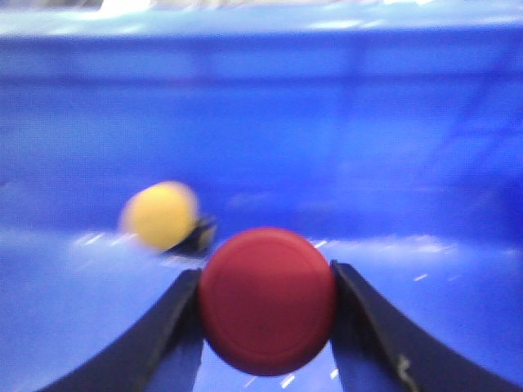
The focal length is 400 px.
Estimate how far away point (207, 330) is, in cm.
8.4
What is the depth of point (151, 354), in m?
0.072
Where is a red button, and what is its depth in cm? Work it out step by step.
Position in the image: (267, 286)
Endpoints: (267, 228), (267, 375)
Span in the image = 375 - 228 = 147 px
Actual span: about 3.5 cm
Depth = focal length * actual span / span in the image = 400 * 3.5 / 147 = 9.5 cm
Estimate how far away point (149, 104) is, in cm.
21.2
